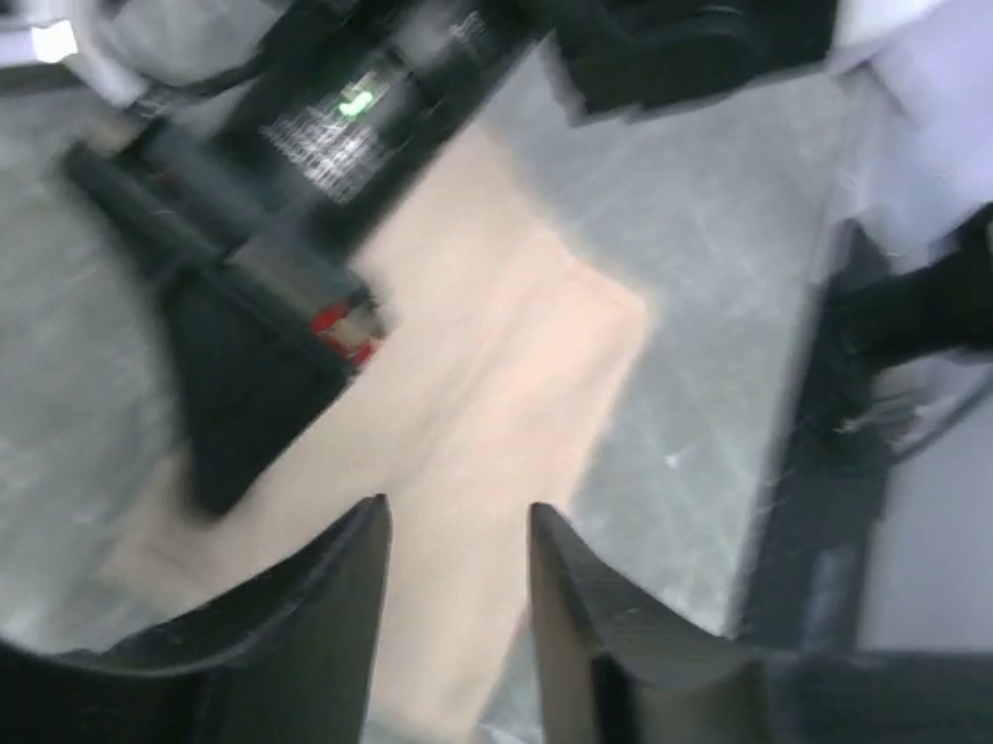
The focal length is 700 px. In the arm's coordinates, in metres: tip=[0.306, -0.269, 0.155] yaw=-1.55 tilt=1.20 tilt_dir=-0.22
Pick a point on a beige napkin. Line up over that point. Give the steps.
Beige napkin: pixel (475, 419)
Going straight down, the gripper lands at: (272, 556)
Offset right in the image ~ 0.089 m
Offset up in the image ~ 0.068 m
Image right, in the arm's axes = (cos(yaw), sin(yaw)) = (cos(-1.55), sin(-1.55)) = (0.021, -1.000)
Image up, in the arm's axes = (-sin(yaw), cos(yaw)) = (1.000, 0.021)
Move = offset right * image right + offset up * image up = 0.089 * (0.021, -1.000) + 0.068 * (1.000, 0.021) = (0.070, -0.088) m
Target = tip + move = (0.306, -0.269) + (0.070, -0.088) = (0.376, -0.357) m
Distance to move = sqrt(0.070**2 + (-0.088)**2) = 0.112 m
Lined up before moving (within 0.02 m)? 0.112 >= 0.02, so no
